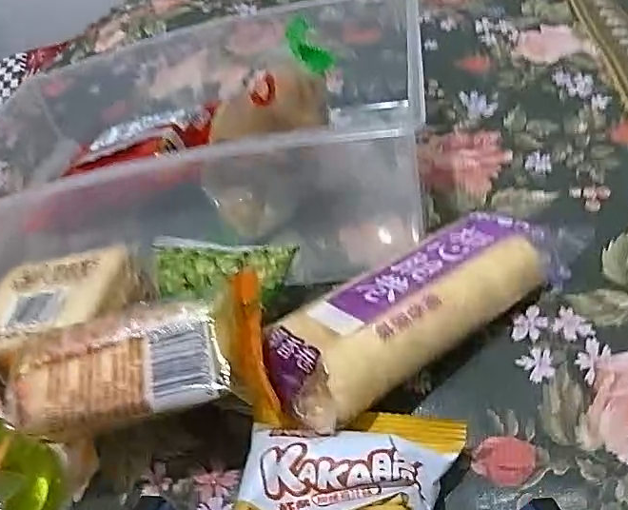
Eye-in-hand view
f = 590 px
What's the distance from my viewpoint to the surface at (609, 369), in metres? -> Depth: 0.174 m.
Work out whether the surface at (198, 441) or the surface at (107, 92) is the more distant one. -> The surface at (107, 92) is deeper.
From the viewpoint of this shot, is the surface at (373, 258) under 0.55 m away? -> yep
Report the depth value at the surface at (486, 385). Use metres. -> Approximately 0.182 m.
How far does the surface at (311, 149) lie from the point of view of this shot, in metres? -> About 0.195 m.
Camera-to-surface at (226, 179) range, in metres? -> Close to 0.207 m.
